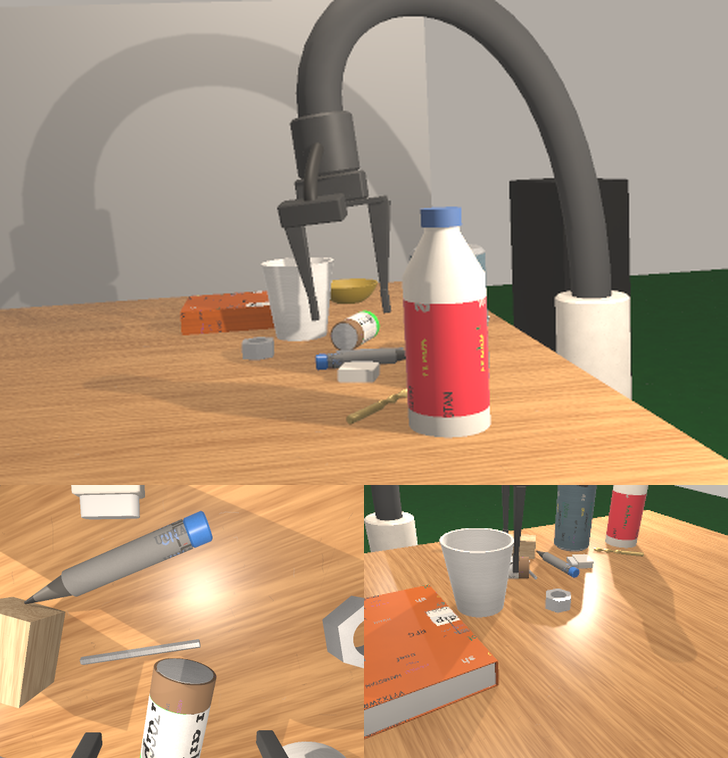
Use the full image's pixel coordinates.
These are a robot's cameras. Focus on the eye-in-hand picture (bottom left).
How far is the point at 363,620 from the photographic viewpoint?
0.119m

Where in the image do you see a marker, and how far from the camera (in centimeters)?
(128, 558), 12.5 centimeters

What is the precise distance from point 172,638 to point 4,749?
0.462 feet

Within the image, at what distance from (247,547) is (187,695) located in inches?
3.20

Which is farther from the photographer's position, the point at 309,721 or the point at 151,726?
the point at 309,721

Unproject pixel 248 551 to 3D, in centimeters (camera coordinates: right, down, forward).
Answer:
(3.5, -3.7, 13.4)

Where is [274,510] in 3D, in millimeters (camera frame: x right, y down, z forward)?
(46, -56, 129)

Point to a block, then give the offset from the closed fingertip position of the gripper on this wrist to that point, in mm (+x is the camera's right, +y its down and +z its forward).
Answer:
(28, 649), offset (-73, -42, 1)

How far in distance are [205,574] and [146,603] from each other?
37 millimetres

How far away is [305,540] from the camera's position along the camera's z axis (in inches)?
5.14

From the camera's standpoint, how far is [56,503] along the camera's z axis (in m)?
0.138

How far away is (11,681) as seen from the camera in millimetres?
127

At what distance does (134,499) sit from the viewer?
125 mm

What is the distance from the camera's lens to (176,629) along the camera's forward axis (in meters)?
0.146

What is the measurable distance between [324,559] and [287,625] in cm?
3.8

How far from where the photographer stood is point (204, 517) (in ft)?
0.391

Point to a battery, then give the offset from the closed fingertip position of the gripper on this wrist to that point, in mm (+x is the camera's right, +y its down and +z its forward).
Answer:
[177, 709], offset (-1, -15, -3)

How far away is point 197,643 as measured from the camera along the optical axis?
142 mm

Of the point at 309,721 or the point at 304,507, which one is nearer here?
the point at 304,507
